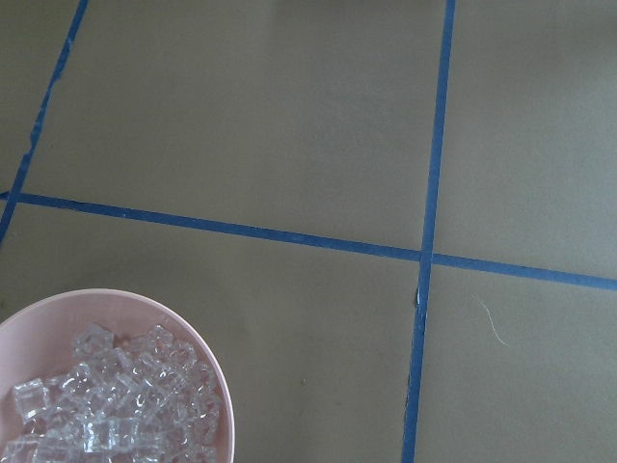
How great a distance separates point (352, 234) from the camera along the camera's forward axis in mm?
419

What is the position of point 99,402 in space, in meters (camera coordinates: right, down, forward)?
(-0.160, 0.132, 0.340)

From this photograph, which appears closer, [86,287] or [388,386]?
[388,386]

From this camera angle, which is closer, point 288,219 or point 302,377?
point 302,377

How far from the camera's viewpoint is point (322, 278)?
16.10 inches

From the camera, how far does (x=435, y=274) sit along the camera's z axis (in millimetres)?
408

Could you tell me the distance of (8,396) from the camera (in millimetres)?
339

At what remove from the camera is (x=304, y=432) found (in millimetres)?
375

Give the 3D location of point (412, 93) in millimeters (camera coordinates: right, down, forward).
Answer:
(105, -141, 458)

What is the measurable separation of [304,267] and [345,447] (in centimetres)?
15.6

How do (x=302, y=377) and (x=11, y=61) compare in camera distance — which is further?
(x=11, y=61)

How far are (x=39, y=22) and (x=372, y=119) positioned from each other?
382mm

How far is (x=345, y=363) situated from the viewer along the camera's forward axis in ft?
1.276

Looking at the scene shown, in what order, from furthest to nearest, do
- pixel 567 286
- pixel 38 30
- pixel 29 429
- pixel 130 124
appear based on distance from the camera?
pixel 38 30
pixel 130 124
pixel 567 286
pixel 29 429

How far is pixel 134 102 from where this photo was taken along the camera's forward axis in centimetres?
46.0

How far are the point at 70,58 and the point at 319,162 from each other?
29.2cm

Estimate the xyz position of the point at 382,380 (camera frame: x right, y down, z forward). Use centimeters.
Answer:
(6.3, 13.0, 38.5)

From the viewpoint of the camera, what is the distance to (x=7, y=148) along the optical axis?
0.449 m

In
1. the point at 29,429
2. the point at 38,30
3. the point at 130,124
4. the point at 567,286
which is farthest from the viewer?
the point at 38,30

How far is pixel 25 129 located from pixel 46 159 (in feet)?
0.142

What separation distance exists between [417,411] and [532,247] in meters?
0.183

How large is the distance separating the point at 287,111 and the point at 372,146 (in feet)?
0.307

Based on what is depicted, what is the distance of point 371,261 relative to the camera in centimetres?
41.2
